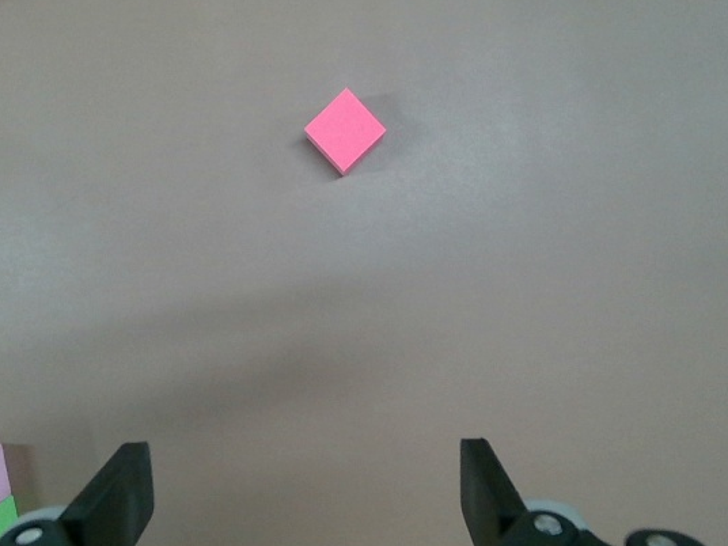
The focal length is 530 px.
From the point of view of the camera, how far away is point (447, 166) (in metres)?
0.59

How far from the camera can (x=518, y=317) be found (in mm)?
607

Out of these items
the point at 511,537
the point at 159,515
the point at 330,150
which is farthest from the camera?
the point at 159,515

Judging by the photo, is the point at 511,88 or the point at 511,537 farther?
the point at 511,88

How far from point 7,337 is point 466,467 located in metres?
0.64

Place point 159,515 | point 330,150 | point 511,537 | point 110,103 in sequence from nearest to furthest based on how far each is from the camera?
1. point 511,537
2. point 330,150
3. point 110,103
4. point 159,515

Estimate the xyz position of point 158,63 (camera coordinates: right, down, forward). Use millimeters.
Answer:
(-231, -236, 571)

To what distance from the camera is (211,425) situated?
61.4cm

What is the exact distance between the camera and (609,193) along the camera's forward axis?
1.947 ft

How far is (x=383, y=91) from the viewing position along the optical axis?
1.897ft

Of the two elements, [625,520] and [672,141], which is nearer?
[672,141]

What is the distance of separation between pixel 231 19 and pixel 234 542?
608 millimetres

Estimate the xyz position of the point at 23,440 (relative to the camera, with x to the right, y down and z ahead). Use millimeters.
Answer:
(-406, 200, 613)

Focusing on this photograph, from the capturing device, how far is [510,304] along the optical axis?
60.5 centimetres

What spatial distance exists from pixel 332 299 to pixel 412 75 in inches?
10.47

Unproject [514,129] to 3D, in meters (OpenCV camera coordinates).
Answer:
(0.166, -0.160, 0.585)

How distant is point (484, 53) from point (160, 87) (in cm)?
36.2

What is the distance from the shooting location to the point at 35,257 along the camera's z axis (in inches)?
23.18

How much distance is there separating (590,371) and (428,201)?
269mm

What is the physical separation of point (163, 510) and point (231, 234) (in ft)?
1.12

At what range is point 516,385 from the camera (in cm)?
61.5

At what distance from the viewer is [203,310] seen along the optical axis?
23.60 inches

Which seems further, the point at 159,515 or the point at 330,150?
the point at 159,515
